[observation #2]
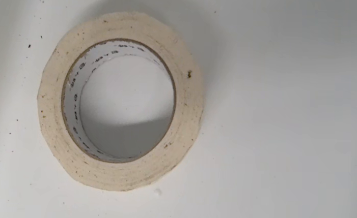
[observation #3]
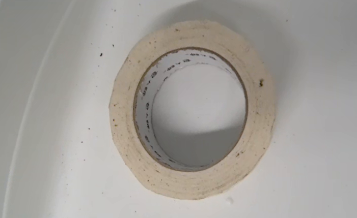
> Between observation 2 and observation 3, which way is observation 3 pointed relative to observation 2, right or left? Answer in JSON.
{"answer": "left"}
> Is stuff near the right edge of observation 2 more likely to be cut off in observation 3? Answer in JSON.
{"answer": "yes"}
